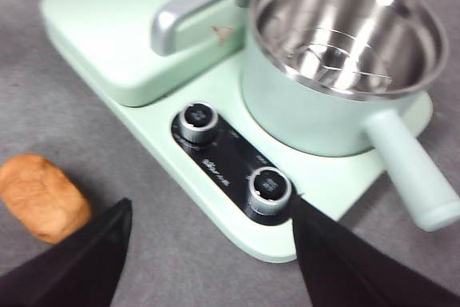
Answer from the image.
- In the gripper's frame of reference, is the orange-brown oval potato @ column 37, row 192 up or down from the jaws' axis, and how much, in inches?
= down: 3.6
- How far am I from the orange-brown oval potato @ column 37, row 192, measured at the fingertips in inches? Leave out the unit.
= 9.1
